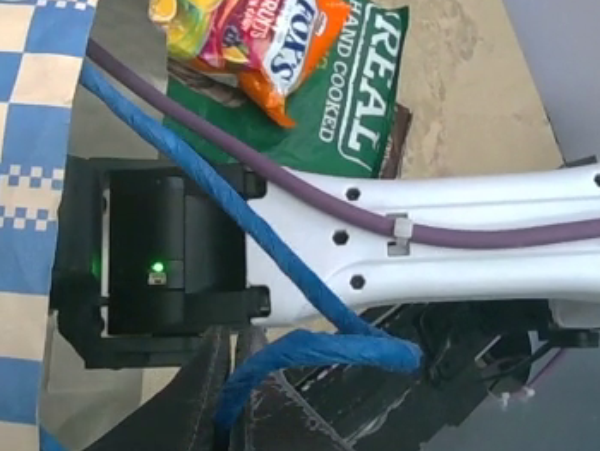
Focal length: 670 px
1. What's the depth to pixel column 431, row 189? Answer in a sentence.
The camera is 25.8 cm from pixel column 431, row 189.
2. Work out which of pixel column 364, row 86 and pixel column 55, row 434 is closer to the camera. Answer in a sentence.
Pixel column 55, row 434 is closest.
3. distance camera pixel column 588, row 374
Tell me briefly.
77.4 cm, roughly.
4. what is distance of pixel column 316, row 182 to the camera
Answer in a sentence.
I'd say 26.1 cm.
